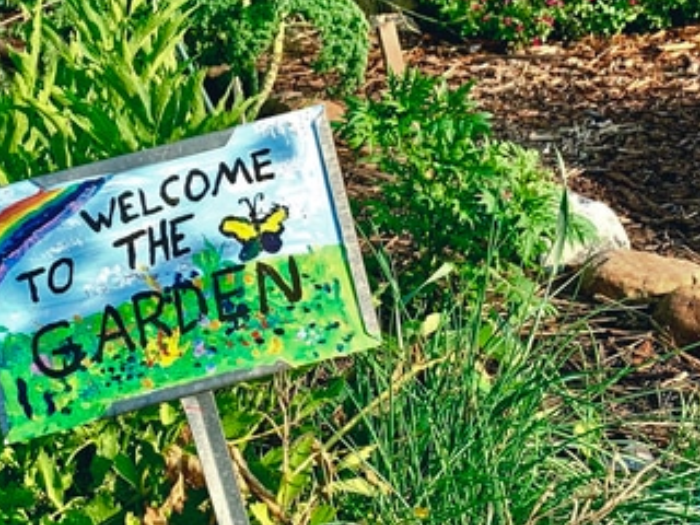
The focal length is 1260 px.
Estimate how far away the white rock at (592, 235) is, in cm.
320.9
